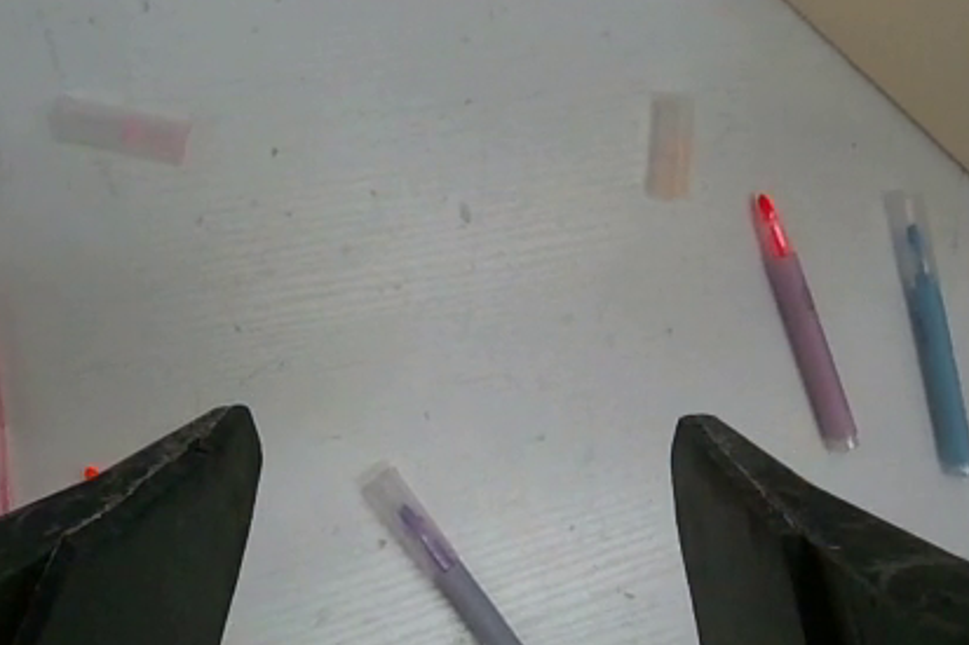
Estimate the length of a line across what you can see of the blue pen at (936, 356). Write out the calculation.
Actual size ~ 12.0 cm
Opposite edges: (902, 193), (961, 475)
Apparent size = sqrt((961 - 902)**2 + (475 - 193)**2) = 288 px
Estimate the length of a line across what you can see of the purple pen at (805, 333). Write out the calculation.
Actual size ~ 10.6 cm
Opposite edges: (759, 195), (844, 449)
Apparent size = sqrt((844 - 759)**2 + (449 - 195)**2) = 268 px
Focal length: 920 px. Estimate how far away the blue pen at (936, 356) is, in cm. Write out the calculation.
Depth = focal length * actual size / apparent size = 920 * 12.0 / 288 = 38.3 cm
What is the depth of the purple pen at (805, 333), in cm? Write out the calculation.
Depth = focal length * actual size / apparent size = 920 * 10.6 / 268 = 36.4 cm
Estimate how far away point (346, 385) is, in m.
0.314
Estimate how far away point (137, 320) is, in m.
0.296
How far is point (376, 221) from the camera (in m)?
0.321
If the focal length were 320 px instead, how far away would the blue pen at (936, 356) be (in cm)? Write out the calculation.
Depth = focal length * actual size / apparent size = 320 * 12.0 / 288 = 13.3 cm
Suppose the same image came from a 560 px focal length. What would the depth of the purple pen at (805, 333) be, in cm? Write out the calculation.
Depth = focal length * actual size / apparent size = 560 * 10.6 / 268 = 22.1 cm
